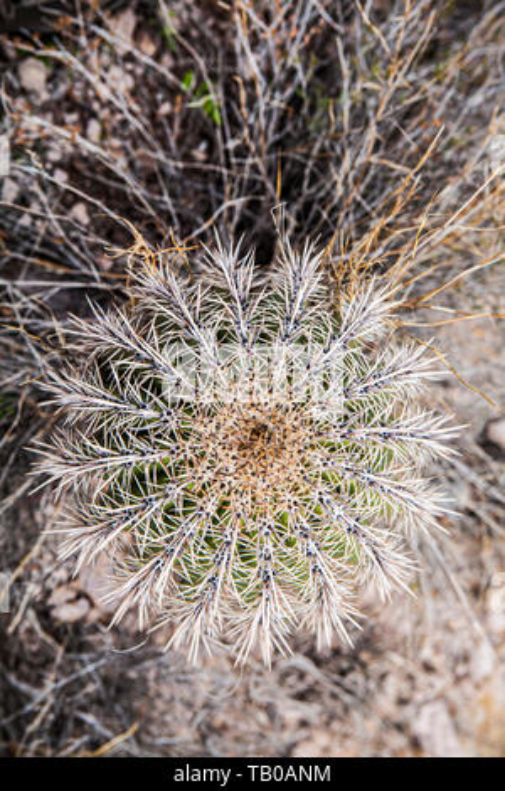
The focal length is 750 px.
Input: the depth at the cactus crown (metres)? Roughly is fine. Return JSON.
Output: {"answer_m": 0.48}
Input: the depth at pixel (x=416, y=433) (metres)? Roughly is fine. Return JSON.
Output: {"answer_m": 0.50}
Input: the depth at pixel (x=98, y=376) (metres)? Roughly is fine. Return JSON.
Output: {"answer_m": 0.53}
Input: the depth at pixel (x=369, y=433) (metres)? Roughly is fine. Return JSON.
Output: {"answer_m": 0.50}
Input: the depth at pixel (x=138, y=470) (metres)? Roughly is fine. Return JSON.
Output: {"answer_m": 0.51}
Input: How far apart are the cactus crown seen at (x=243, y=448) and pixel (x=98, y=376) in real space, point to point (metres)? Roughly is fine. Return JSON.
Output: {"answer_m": 0.12}
